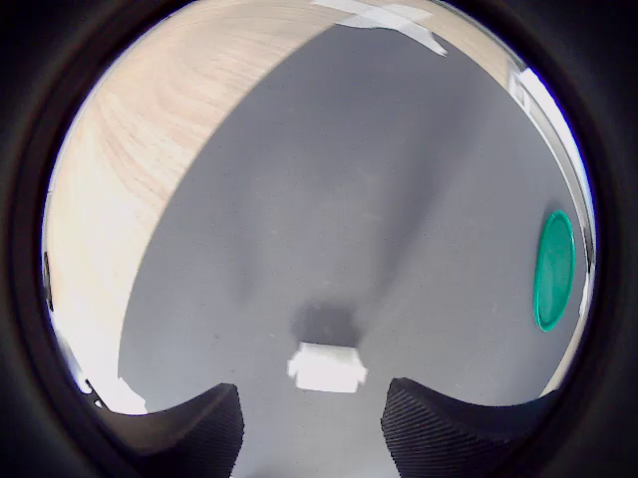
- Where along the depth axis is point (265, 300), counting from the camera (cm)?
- 11.7 cm.
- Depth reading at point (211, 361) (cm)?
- 11.9 cm.
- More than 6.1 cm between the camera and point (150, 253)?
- Yes.
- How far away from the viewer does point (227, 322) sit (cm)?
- 11.8 cm.
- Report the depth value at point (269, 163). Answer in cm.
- 11.4 cm.
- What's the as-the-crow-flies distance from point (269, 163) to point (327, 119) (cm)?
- 3.2 cm.
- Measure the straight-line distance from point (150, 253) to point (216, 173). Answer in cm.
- 5.5 cm.
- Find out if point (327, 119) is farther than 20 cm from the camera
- No.
